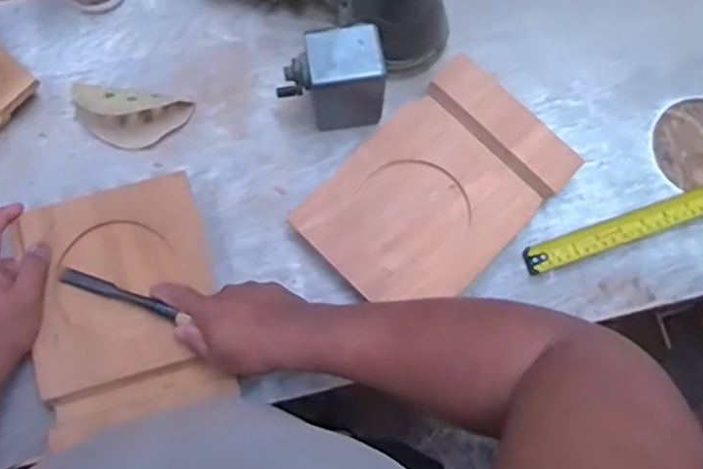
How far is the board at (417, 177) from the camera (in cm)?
66.9
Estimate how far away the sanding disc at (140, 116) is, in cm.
67.9
